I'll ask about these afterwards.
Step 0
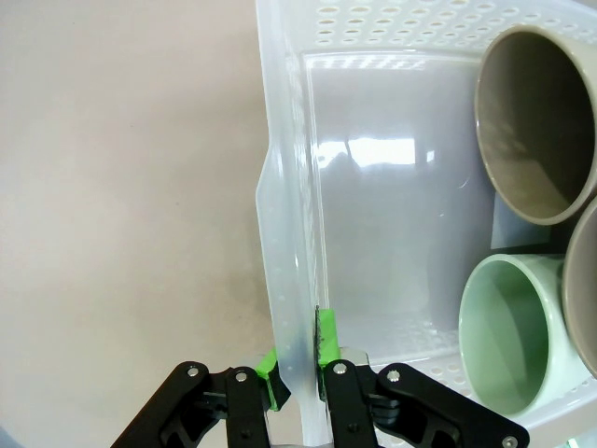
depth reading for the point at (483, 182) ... 172 mm
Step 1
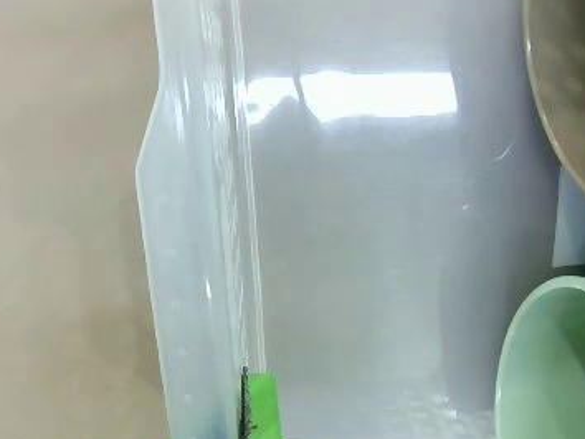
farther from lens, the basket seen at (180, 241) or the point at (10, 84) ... the point at (10, 84)
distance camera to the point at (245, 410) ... 130 mm
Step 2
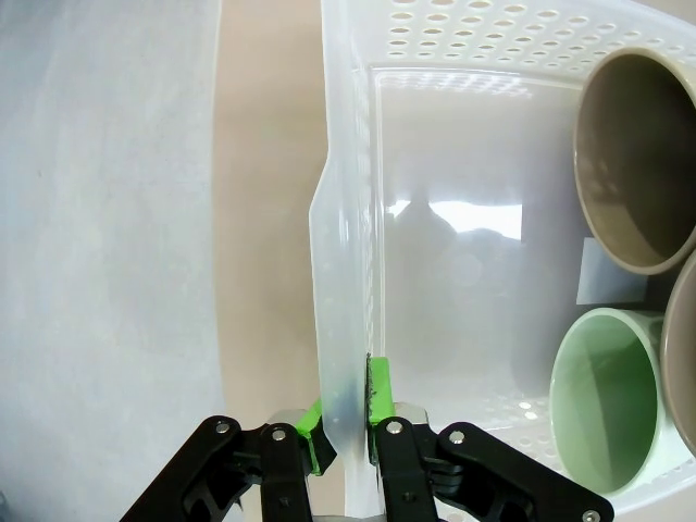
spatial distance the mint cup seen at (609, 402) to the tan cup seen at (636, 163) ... 122 mm
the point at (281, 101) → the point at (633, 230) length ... 181 mm
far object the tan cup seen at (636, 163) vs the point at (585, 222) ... the point at (585, 222)
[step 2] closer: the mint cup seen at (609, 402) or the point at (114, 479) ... the mint cup seen at (609, 402)
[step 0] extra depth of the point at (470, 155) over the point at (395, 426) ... 72 mm
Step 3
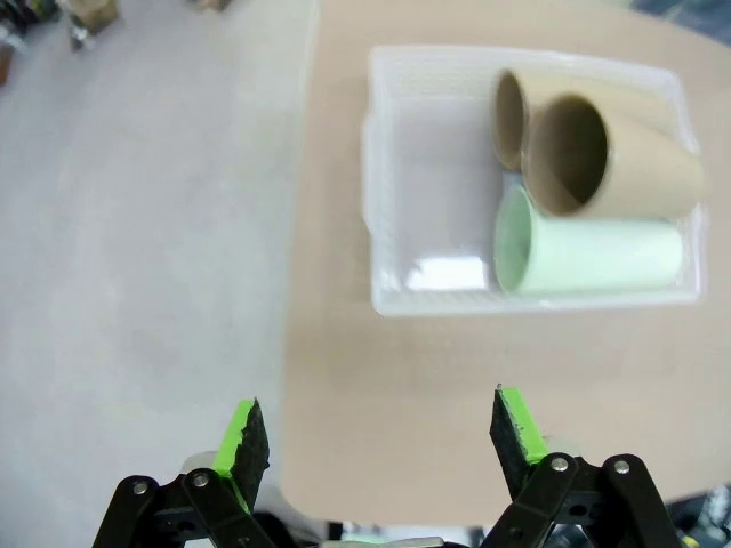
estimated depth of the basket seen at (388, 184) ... 369 mm
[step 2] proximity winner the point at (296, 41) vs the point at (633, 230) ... the point at (633, 230)
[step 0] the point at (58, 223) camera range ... 190 mm
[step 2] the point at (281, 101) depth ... 186 mm
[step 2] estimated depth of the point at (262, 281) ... 211 mm
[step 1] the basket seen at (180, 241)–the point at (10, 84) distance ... 101 mm
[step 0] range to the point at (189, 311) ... 203 mm
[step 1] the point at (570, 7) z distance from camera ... 161 mm
